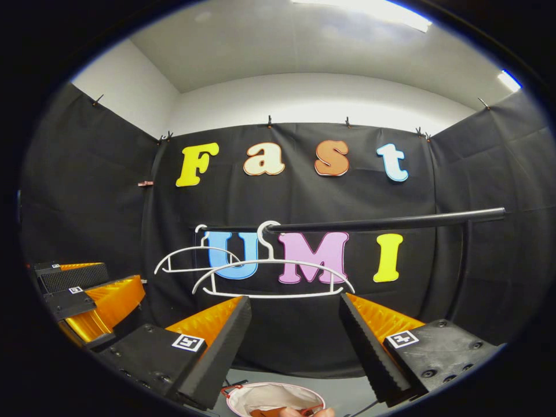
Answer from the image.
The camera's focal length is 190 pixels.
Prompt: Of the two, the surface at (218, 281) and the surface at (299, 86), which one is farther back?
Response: the surface at (299, 86)

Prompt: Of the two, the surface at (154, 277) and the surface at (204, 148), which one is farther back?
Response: the surface at (204, 148)

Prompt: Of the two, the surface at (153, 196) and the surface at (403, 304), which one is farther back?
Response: the surface at (153, 196)

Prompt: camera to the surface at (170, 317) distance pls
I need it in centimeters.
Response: 82.3 cm

